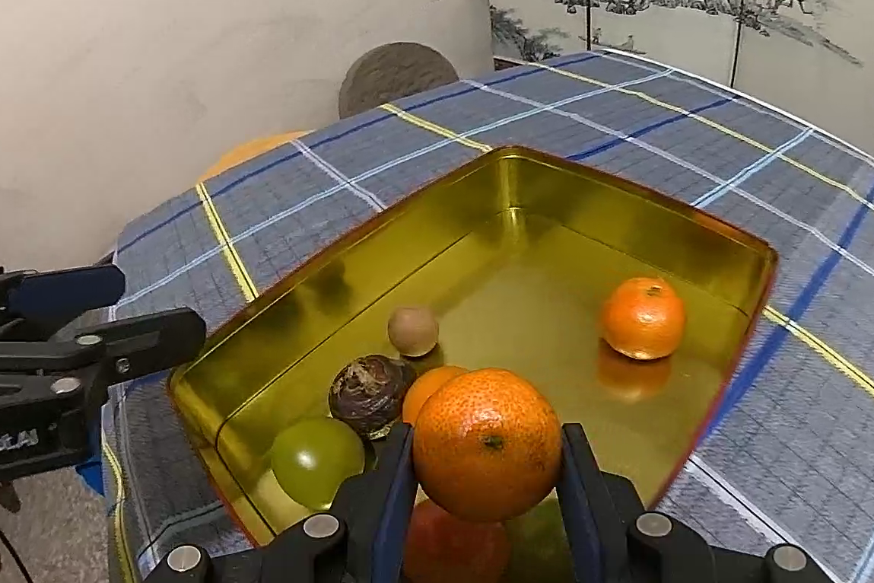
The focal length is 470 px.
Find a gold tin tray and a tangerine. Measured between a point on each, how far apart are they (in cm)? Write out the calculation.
Gold tin tray: at (519, 243), depth ≈ 28.1 cm
Tangerine: at (486, 439), depth ≈ 10.1 cm
Offset across the image ≈ 7.4 cm
Depth offset = 28.1 - 10.1 = 18.0 cm
Distance = √(offset across the image² + depth offset²) = √(7.4² + 18.0²) = 19.5 cm
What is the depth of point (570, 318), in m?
0.237
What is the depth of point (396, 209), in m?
0.235
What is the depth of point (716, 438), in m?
0.183
